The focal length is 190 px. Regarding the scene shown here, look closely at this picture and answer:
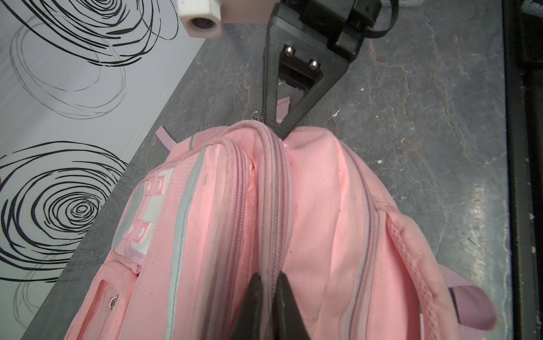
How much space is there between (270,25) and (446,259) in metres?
0.253

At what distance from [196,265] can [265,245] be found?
39mm

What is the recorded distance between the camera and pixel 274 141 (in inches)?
4.92

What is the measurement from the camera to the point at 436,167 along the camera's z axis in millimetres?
220

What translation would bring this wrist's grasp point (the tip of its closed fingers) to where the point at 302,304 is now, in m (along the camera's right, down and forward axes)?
(0.017, 0.010, 0.000)

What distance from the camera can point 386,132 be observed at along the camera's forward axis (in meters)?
0.262

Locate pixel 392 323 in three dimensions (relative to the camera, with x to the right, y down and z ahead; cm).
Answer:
(7.1, 8.0, 10.8)

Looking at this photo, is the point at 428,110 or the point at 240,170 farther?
the point at 428,110

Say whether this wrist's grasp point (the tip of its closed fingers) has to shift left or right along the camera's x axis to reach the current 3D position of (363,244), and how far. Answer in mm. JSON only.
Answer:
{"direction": "right", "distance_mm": 57}

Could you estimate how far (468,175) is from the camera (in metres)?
0.205

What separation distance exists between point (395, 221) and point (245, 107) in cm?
35.9

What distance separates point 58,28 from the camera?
0.417 m

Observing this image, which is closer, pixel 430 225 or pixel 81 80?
pixel 430 225

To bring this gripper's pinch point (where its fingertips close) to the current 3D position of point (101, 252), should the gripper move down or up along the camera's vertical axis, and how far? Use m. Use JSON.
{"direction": "down", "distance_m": 0.109}

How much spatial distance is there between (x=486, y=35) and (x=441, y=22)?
0.213ft

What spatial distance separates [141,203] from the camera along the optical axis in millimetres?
250

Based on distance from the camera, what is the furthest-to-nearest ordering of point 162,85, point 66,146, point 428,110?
point 162,85 > point 66,146 > point 428,110

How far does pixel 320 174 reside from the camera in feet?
0.388

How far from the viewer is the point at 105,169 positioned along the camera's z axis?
518 mm

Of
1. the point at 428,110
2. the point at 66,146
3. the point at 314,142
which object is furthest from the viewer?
the point at 66,146

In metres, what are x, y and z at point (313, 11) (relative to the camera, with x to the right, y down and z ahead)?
(0.029, -0.101, 0.127)

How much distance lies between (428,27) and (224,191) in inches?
16.19

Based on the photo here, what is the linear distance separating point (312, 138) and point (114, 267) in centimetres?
29.0

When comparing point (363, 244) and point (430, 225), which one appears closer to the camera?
point (363, 244)

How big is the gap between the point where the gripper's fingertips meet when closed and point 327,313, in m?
0.037

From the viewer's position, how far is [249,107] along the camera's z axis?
16.02 inches

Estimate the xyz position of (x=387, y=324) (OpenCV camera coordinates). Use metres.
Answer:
(0.067, 0.081, 0.108)
